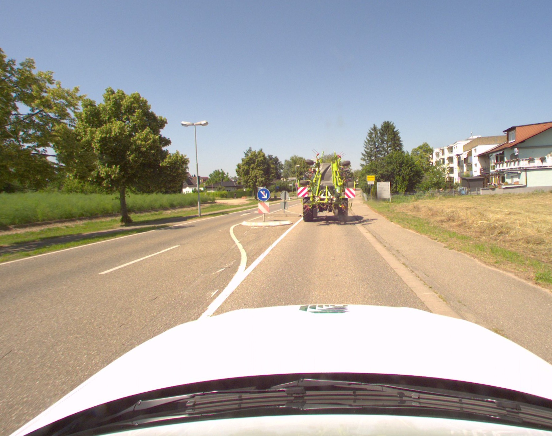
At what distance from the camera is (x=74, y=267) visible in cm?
729

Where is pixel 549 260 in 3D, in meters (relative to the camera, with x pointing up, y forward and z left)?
(-0.91, 5.64, -5.81)

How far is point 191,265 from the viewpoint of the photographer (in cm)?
691

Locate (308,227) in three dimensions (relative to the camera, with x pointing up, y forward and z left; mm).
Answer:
(-403, 13051, -1492)

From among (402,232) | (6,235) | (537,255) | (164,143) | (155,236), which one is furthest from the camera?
(164,143)

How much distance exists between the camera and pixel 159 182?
20.7 metres

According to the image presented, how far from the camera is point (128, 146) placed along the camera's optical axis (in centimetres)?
1990

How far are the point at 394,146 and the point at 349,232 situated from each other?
2839 inches

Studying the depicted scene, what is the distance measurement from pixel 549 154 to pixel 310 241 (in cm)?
4056

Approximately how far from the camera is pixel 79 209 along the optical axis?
25457 mm

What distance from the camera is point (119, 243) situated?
1059cm

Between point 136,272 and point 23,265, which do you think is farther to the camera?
point 23,265

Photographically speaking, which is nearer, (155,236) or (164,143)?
(155,236)

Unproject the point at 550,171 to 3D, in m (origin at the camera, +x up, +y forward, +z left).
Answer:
(4.87, 28.29, -30.16)

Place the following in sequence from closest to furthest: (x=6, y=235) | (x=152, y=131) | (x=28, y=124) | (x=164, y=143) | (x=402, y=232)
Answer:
(x=402, y=232) → (x=28, y=124) → (x=6, y=235) → (x=152, y=131) → (x=164, y=143)

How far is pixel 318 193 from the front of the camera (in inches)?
591

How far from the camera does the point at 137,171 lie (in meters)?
20.2

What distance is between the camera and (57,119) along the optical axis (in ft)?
44.7

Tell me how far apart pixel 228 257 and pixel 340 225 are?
7.24 metres

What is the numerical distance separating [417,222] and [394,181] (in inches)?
1049

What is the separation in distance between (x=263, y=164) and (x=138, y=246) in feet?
163

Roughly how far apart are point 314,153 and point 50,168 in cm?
1095

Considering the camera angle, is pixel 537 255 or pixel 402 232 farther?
pixel 402 232
